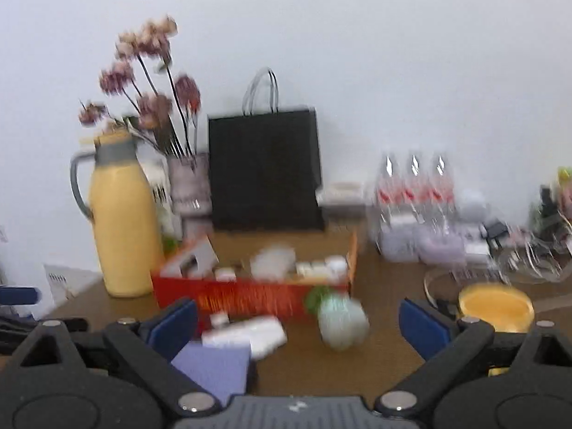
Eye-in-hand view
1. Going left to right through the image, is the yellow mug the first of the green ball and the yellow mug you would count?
no
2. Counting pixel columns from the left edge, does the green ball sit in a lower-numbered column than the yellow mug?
yes
